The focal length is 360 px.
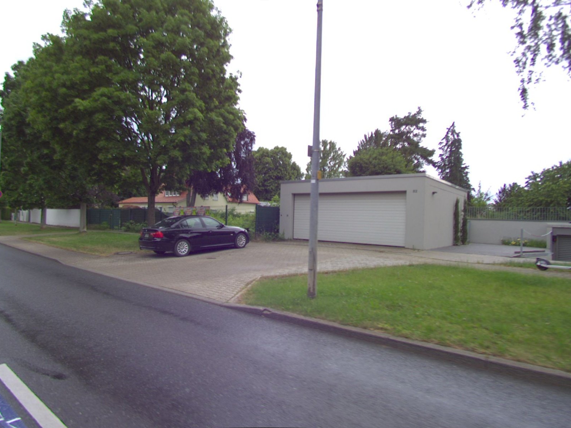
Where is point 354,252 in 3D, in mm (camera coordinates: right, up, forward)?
(2704, -1460, 14178)

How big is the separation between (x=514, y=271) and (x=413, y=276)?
2084 mm

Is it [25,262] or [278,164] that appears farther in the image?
[278,164]

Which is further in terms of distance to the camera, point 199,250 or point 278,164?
point 278,164

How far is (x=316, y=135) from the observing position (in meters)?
6.12

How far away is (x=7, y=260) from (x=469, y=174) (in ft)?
189

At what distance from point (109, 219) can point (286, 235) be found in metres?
19.7

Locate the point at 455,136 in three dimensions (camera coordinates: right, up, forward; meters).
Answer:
(23.61, 10.52, 50.77)

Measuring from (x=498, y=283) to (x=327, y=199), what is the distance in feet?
37.3

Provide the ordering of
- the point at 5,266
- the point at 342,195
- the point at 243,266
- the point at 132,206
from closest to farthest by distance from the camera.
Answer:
the point at 243,266 < the point at 5,266 < the point at 342,195 < the point at 132,206

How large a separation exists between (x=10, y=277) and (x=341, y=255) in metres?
9.98

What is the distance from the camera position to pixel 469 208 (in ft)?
65.9

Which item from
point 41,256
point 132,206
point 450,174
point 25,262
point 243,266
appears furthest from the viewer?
point 132,206

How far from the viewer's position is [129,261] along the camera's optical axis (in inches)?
471

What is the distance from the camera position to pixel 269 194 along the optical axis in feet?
231

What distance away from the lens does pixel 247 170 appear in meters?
43.5

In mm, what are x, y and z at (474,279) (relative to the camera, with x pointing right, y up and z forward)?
(3772, -1278, 7334)

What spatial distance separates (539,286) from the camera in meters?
6.40

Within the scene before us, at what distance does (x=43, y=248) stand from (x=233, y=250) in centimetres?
1085

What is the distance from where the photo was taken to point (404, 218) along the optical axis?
1556 cm

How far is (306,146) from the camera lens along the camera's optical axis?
612 centimetres

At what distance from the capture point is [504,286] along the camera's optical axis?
6695 millimetres

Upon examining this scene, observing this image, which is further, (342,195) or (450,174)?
(450,174)
